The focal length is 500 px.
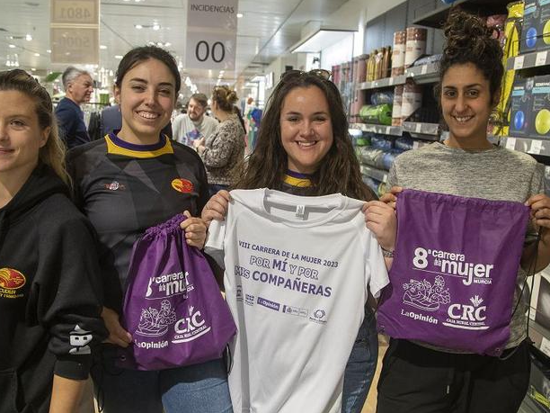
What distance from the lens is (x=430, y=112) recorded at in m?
3.98

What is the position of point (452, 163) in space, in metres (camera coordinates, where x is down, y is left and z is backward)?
(-0.14, -0.59, -1.67)

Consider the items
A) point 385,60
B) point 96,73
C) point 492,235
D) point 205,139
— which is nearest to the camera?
point 492,235

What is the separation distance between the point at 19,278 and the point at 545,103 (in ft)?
7.53

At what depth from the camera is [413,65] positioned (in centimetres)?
380

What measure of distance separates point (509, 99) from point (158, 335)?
2.23 metres

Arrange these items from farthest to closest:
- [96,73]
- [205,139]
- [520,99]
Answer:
[96,73]
[205,139]
[520,99]

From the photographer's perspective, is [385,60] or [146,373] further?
[385,60]

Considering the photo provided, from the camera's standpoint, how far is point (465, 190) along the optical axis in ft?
5.32

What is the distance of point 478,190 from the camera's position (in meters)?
1.62

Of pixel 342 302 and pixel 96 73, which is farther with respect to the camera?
pixel 96 73

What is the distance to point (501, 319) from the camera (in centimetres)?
148

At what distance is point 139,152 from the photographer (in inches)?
63.2

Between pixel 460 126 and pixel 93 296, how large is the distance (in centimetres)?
123

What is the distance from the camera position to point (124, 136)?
163 centimetres

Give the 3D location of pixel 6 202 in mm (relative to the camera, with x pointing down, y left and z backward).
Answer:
(-13, 769, -1433)

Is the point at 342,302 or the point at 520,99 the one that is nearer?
the point at 342,302

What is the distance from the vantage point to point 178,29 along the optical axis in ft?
36.1

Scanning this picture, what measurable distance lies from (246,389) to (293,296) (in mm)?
335

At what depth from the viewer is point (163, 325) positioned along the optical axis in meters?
1.44

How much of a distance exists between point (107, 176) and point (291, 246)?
609 millimetres

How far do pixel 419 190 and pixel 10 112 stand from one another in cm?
122

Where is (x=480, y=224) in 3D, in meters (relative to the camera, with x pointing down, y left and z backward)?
(0.05, -0.61, -1.51)
